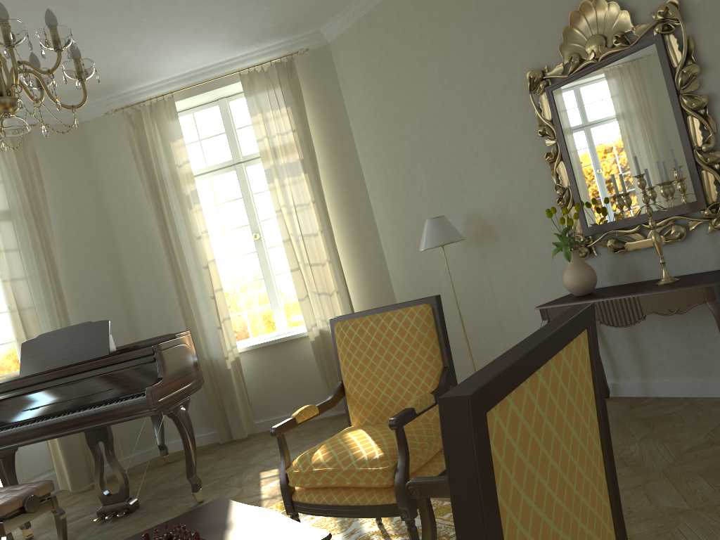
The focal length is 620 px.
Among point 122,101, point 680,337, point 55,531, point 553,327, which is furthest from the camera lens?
point 122,101

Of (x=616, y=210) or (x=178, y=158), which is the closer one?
(x=616, y=210)

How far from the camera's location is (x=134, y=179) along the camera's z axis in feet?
20.7

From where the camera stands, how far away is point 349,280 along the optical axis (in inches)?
238

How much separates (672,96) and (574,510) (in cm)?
318

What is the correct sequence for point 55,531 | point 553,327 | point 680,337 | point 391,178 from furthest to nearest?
1. point 391,178
2. point 55,531
3. point 680,337
4. point 553,327

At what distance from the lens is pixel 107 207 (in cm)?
636

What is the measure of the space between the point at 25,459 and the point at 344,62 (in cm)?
470

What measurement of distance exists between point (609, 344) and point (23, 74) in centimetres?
378

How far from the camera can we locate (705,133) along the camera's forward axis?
11.7ft

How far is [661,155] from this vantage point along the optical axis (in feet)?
12.2

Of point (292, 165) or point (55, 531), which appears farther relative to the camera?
point (292, 165)

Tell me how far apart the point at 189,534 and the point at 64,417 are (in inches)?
96.3

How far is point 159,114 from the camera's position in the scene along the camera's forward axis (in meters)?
6.08

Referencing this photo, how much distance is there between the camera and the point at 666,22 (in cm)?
358

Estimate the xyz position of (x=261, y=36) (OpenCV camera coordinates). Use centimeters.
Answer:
(-90, -214, 571)

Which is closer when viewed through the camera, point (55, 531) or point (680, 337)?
point (680, 337)

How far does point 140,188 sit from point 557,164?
13.5 ft

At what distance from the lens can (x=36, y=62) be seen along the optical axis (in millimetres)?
2668

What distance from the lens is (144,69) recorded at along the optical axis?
576 cm

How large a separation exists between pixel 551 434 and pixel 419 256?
4562 mm

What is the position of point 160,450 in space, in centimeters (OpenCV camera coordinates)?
(-187, 169, 585)

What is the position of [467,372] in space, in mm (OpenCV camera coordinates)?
(940, 891, 5430)
